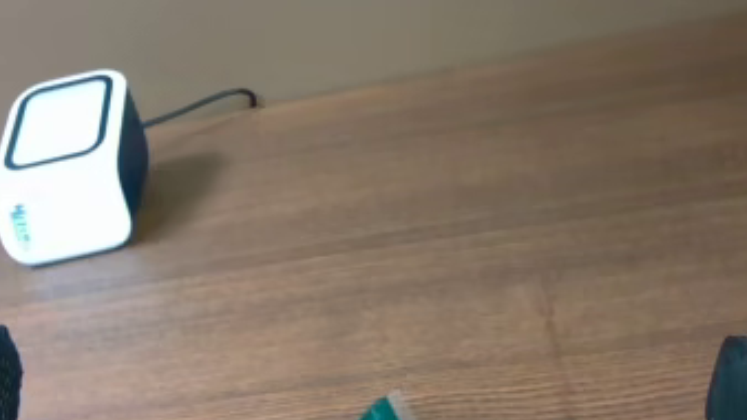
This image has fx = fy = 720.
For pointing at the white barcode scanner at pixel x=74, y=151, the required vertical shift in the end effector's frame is down.
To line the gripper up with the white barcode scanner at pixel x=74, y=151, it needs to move 19.5 centimetres to the left.
